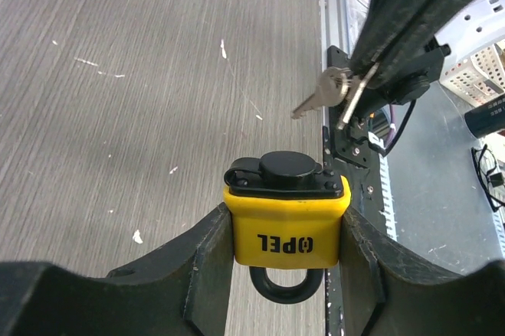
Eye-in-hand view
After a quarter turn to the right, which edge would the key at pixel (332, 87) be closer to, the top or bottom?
Bottom.
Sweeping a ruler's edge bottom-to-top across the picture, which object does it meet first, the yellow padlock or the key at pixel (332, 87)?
The yellow padlock.
